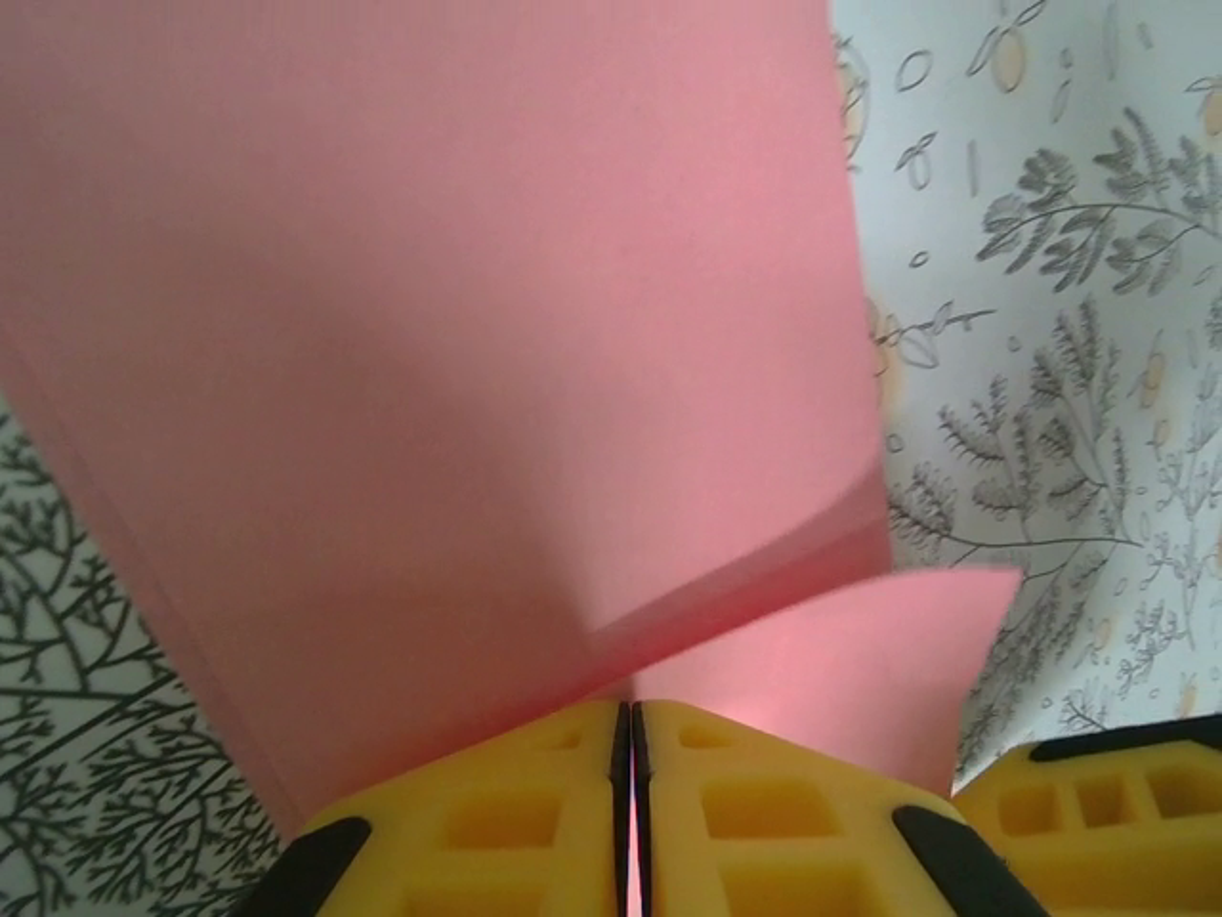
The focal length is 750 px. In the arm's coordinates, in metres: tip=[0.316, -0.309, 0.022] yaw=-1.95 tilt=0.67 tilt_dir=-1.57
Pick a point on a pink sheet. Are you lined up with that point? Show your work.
Pink sheet: pixel (434, 342)
Going straight down, the gripper lands at: (602, 709)
Offset right in the image ≈ -0.020 m
Offset up in the image ≈ 0.050 m
Image right, in the arm's axes = (cos(yaw), sin(yaw)) = (cos(-1.95), sin(-1.95)) = (-0.370, -0.929)
Image up, in the arm's axes = (-sin(yaw), cos(yaw)) = (0.929, -0.370)
Move = offset right × image right + offset up × image up = -0.020 × (-0.370, -0.929) + 0.050 × (0.929, -0.370) = (0.054, 0.000) m
New position = tip + move = (0.316, -0.309) + (0.054, 0.000) = (0.370, -0.309) m
Distance to move = √(0.054² + 0.000²) = 0.054 m
Lined up (within 0.02 m)? 0.054 ≥ 0.02, so no
